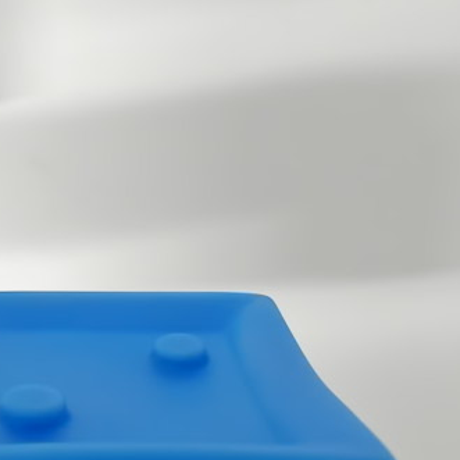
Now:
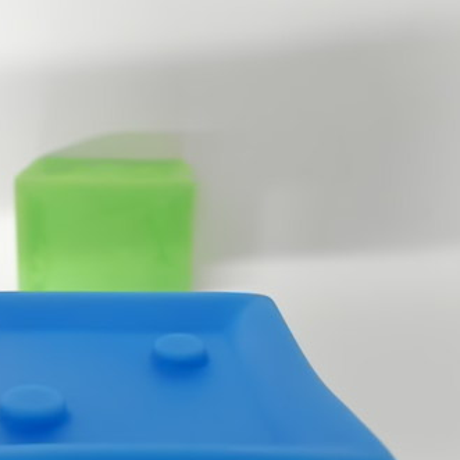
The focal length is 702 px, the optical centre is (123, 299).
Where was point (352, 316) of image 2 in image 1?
[161, 121]
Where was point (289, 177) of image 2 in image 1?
out of view
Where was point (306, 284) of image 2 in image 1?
[103, 84]
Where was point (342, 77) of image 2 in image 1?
out of view
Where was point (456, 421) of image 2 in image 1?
[295, 244]
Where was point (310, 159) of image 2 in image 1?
out of view
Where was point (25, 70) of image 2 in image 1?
out of view
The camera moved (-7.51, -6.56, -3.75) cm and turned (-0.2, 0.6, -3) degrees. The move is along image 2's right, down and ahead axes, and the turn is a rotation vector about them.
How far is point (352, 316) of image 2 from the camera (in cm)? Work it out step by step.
In image 1: (161, 121)
Lens distortion: small
Corrected for the turn = (161, 121) rotated by (0.2, -0.6, 3) degrees = (163, 121)
Parallax in y = 121 - 316 = -195 px
Pixels from centre = 121 - 299 = -178 px
Depth = (focal length * move down - pixels from centre * move ahead) / parallax = (702 * (-6.56) - (-178) * (-3.75)) / (-195) = (-4605.12 - 667.5) / (-195) = -5272.62 / (-195) = 27.0 cm
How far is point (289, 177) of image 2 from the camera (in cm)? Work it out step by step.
In image 1: out of view, so can't triangulate
Depth: about 25.7 cm
